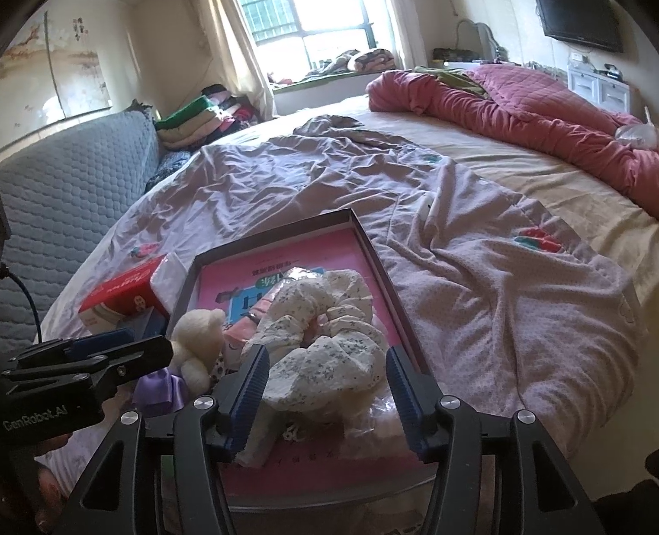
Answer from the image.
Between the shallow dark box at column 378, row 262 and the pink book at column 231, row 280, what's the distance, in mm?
183
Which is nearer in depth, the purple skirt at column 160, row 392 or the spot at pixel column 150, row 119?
purple skirt at column 160, row 392
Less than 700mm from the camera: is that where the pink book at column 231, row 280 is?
yep
